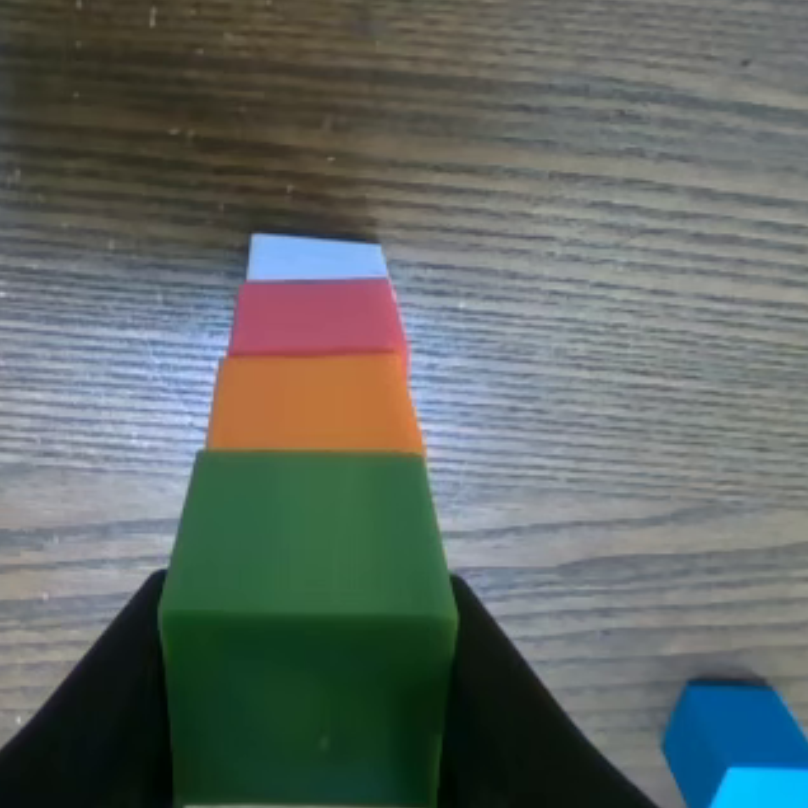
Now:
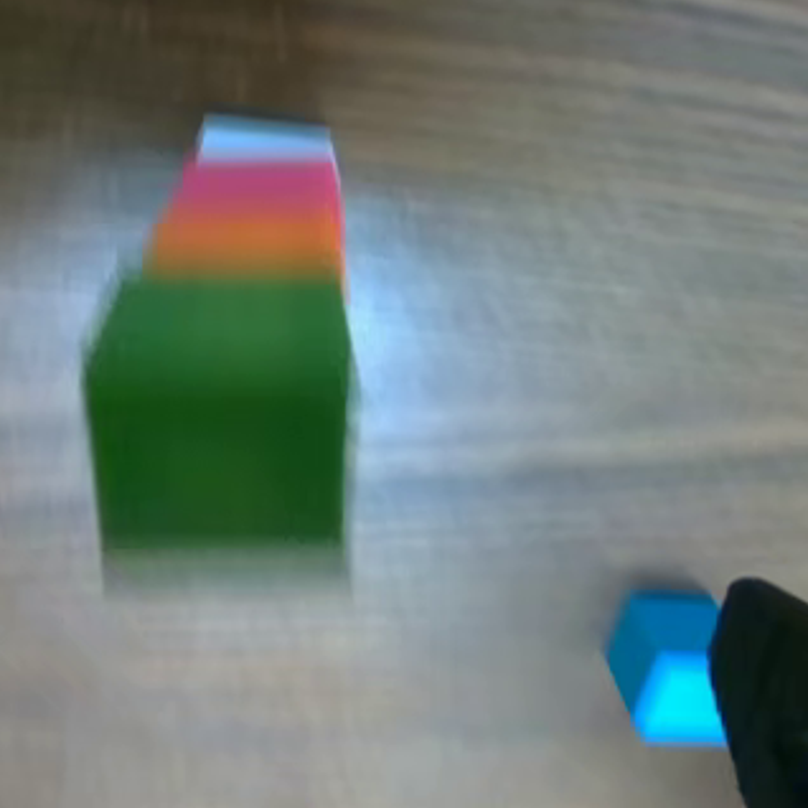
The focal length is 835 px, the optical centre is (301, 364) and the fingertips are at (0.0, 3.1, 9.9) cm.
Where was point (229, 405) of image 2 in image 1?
[317, 635]
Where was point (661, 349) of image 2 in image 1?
[720, 441]
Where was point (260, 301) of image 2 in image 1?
[339, 493]
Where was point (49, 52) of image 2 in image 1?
[95, 160]
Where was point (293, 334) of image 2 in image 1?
[380, 539]
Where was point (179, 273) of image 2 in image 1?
[248, 454]
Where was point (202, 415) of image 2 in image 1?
[287, 645]
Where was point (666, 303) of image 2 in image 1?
[725, 396]
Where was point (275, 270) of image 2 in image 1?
[352, 455]
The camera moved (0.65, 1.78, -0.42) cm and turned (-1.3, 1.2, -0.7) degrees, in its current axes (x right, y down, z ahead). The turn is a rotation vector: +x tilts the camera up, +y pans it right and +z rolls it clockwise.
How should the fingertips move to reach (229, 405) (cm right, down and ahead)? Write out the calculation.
In image 1: (317, 635)
Lens distortion: small
Corrected for the turn = (317, 635) rotated by (1.3, -1.2, 0.7) degrees = (296, 614)
Shift in y = 614 - 405 = 209 px
Pixels from centre = 614 - 364 = 250 px
Depth = (focal length × move down - pixels from centre × move ahead) / shift = (835 × 1.78 - 250 × (-0.42)) / 209 = (1486.3 - (-105)) / 209 = 1591.3 / 209 = 7.6 cm
Right of the camera = (x - centre x) × depth / focal length = (229 - 301) × 7.6 / 835 = -0.7 cm
Down from the camera = (y - centre y) × depth / focal length = (405 - 364) × 7.6 / 835 = 0.4 cm
From the fingertips = (right, down, depth) - fingertips = (-0.7, 0.4, 7.6) - (0.0, 3.1, 9.9) = (-0.7, -2.7, -2.3) cm
Between the fingers? no
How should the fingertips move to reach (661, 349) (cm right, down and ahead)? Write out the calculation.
In image 1: (720, 441)
Lens distortion: small
Corrected for the turn = (720, 441) rotated by (1.3, -1.2, 0.7) degrees = (697, 426)
Shift in y = 426 - 349 = 77 px
Pixels from centre = 426 - 364 = 62 px
Depth = (focal length × move down - pixels from centre × move ahead) / shift = (835 × 1.78 - 62 × (-0.42)) / 77 = (1486.3 - (-26.04)) / 77 = 1512.34 / 77 = 19.6 cm
Right of the camera = (x - centre x) × depth / focal length = (661 - 301) × 19.6 / 835 = 8.5 cm
Down from the camera = (y - centre y) × depth / focal length = (349 - 364) × 19.6 / 835 = -0.4 cm
From the fingertips = (right, down, depth) - fingertips = (8.5, -0.4, 19.6) - (0.0, 3.1, 9.9) = (8.5, -3.5, 9.7) cm
Between the fingers? no
